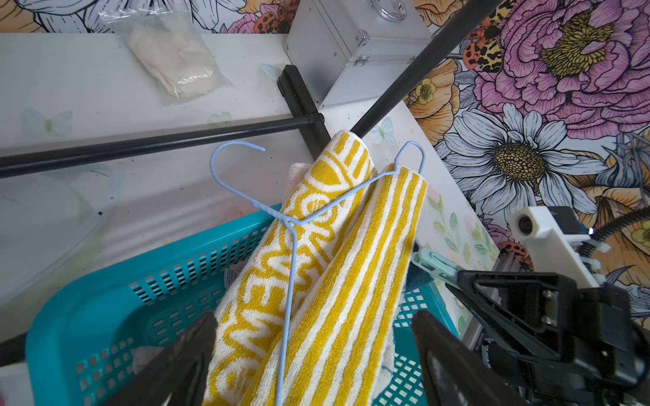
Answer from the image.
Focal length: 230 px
Relative to the gripper, the teal basket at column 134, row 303 is on the left.
Relative to the gripper, the yellow-striped towel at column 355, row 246 is on the right.
Along the tool axis, the teal basket sits beyond the tool tip by 82 mm.
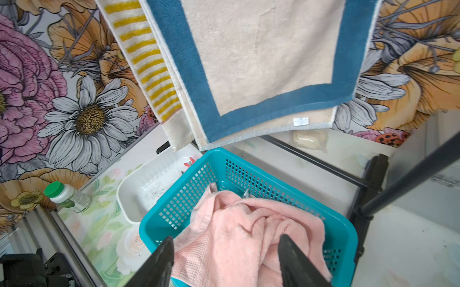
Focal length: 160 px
Relative to the gripper, the teal basket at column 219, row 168 is on the left.
Along the tool axis, the pink towel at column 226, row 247 sits beyond the tool tip by 135 mm.
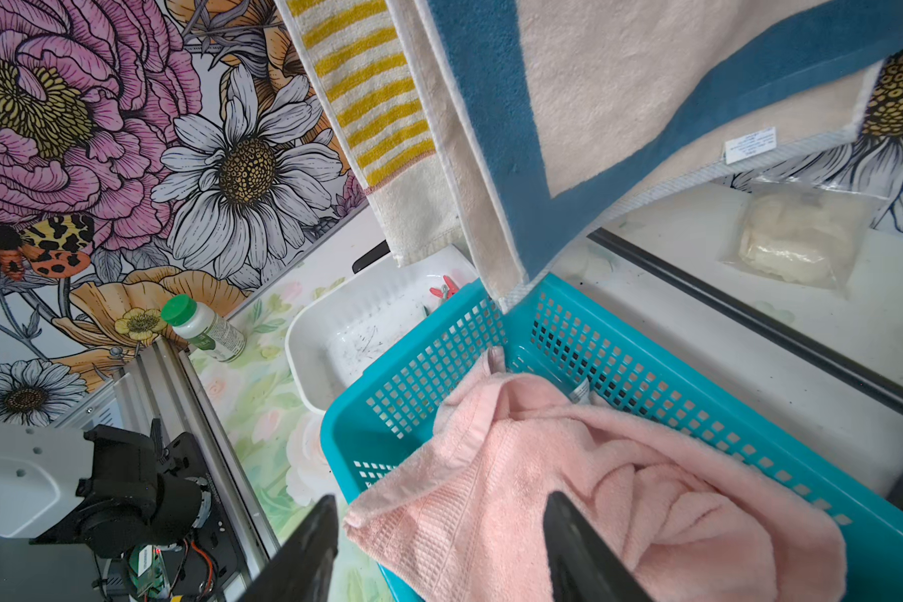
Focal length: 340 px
Relative to the gripper, the teal basket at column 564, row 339 is on the right.
Along the tool axis, the teal basket sits beyond the tool tip by 242 mm.
